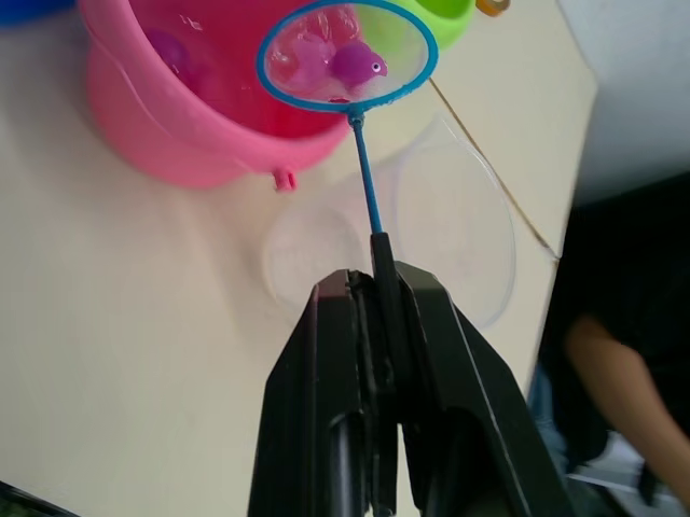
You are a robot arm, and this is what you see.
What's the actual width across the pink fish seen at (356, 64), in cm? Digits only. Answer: 2.0
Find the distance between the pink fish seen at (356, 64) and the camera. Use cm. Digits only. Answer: 17.1
